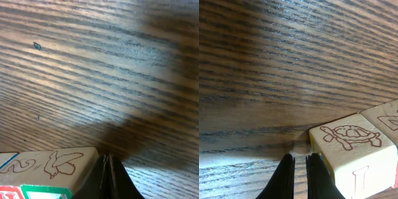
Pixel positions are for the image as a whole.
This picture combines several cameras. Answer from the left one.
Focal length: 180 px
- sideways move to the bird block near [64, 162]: 22 mm left.
